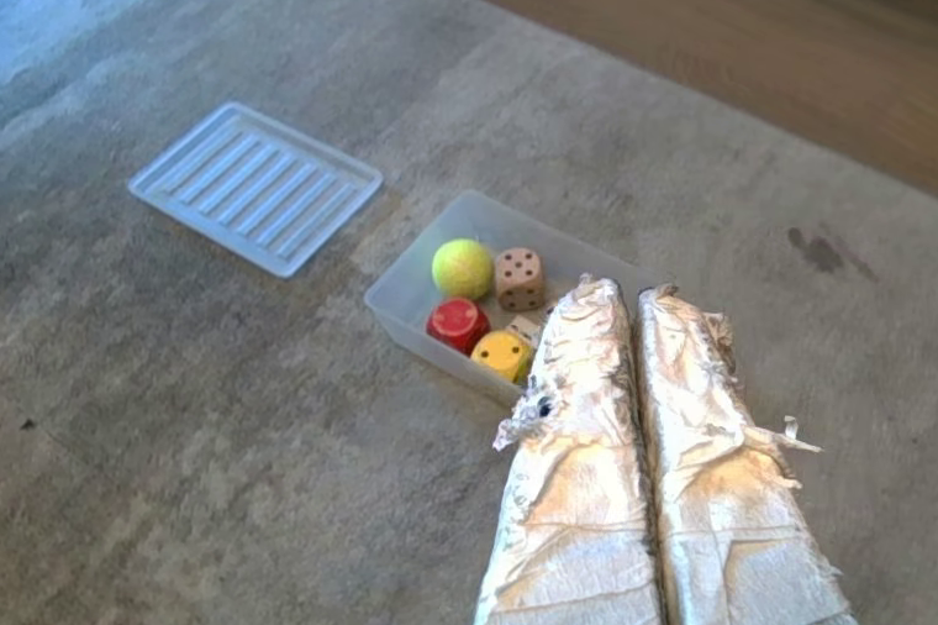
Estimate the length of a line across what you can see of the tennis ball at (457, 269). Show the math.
Actual span ≈ 6.3 cm
Edges: (432, 269), (493, 269)
Span in pixels = 493 − 432 = 61 px
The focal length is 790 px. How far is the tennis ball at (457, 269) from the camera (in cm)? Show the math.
Distance = focal length × actual span ÷ span in pixels = 790 × 6.3 ÷ 61 = 81.6 cm
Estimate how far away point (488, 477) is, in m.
0.762
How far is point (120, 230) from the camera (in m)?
0.945
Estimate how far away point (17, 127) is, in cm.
104.9
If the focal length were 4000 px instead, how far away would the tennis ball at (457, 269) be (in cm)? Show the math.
Distance = focal length × actual span ÷ span in pixels = 4000 × 6.3 ÷ 61 = 413.1 cm
